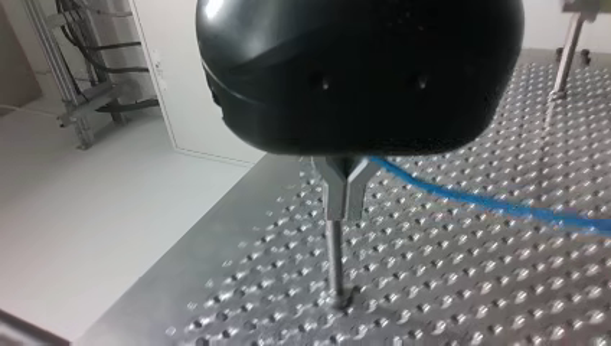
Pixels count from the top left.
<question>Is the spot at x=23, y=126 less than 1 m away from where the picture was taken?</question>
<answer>No.</answer>
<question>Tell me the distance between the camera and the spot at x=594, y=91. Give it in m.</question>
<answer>0.49 m.</answer>
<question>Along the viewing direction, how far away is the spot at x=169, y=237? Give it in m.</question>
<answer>1.39 m.</answer>
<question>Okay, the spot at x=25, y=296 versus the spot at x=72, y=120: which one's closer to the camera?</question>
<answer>The spot at x=25, y=296.</answer>
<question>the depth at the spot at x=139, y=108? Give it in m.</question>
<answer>1.97 m.</answer>
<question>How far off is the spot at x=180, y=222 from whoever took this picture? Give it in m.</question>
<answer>1.44 m.</answer>
